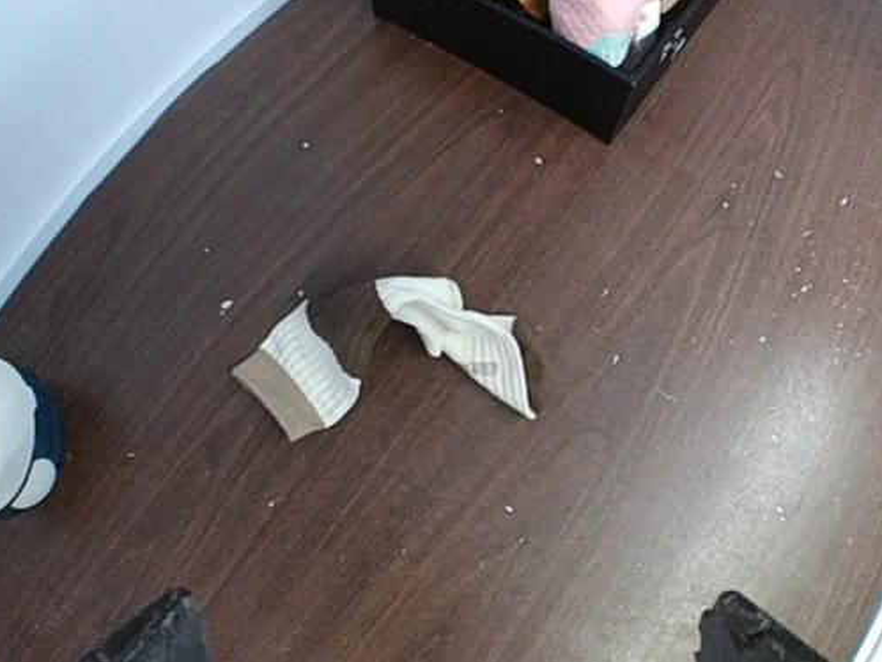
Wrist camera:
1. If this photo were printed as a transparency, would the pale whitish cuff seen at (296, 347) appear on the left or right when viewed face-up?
left
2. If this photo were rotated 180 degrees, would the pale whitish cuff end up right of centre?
yes
